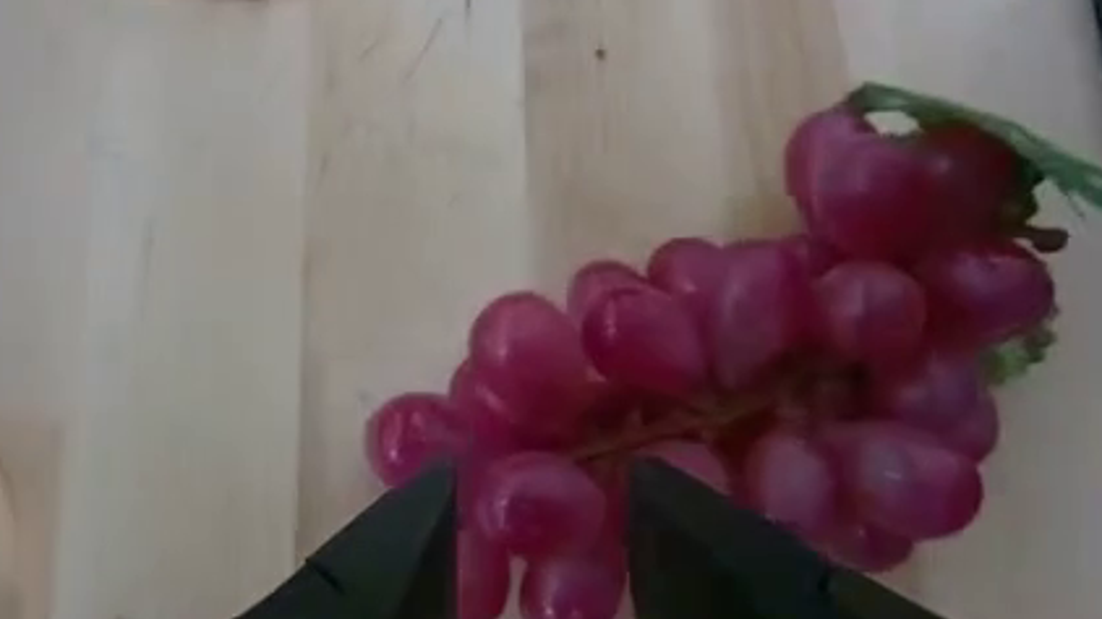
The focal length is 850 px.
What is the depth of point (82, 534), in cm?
15.6
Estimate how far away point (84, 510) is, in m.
0.157
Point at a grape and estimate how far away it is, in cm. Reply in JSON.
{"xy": [541, 505], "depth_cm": 12.2}
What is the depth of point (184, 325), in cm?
16.6
